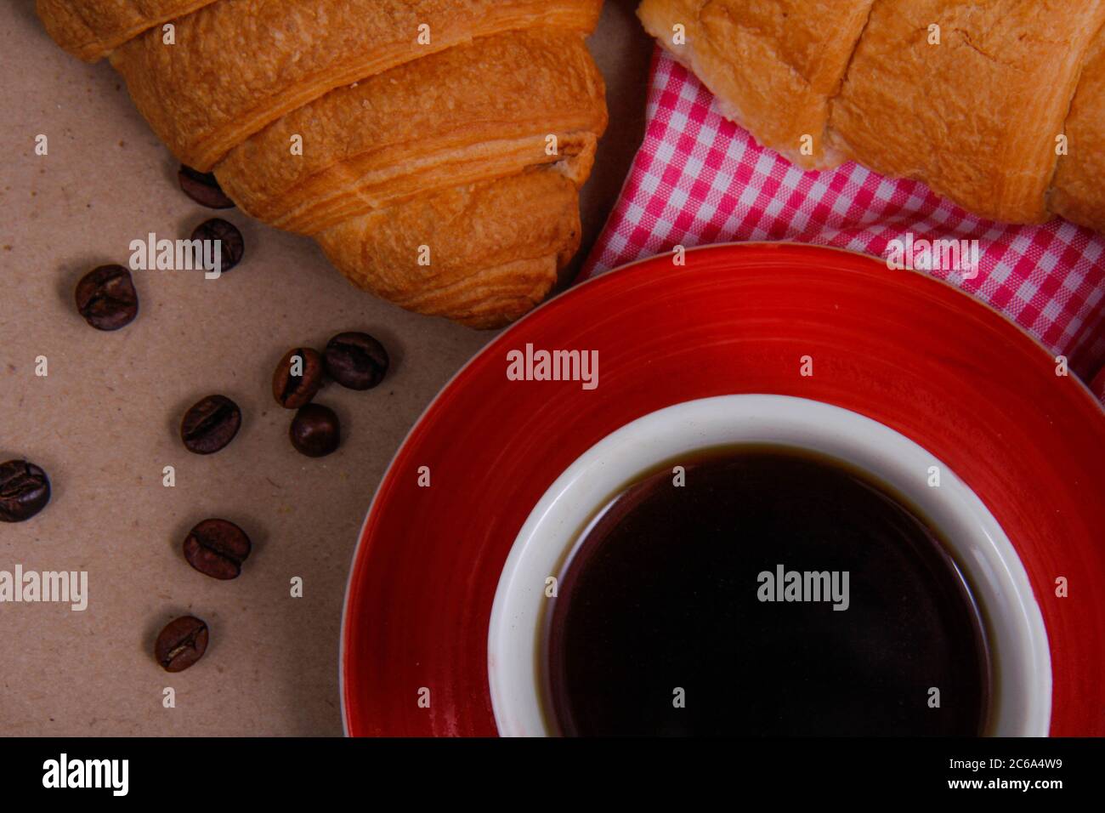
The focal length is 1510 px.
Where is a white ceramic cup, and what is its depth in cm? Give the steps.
Position in the image: (784, 430)
Endpoints: (523, 532), (1017, 559)
Size in pixels = sqrt((1017 - 523)^2 + (559 - 532)^2) = 495 px
Real size: about 6.8 cm
Depth = focal length * real size / size in pixels = 1510 * 6.8 / 495 = 20.7 cm
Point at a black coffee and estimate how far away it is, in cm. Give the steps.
Position in the image: (763, 609)
Endpoints: (552, 602), (983, 622)
Size in pixels = sqrt((983 - 552)^2 + (622 - 602)^2) = 431 px
Real size: about 6.5 cm
Depth = focal length * real size / size in pixels = 1510 * 6.5 / 431 = 22.8 cm
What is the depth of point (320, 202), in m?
0.227
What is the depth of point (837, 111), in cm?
23.3
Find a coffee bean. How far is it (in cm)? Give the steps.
Position in the image: (217, 548)
Endpoints: (184, 540), (247, 555)
Size in pixels = sqrt((247 - 184)^2 + (555 - 540)^2) = 65 px
Real size: about 1.1 cm
Depth = focal length * real size / size in pixels = 1510 * 1.1 / 65 = 25.6 cm
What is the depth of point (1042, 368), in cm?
22.0
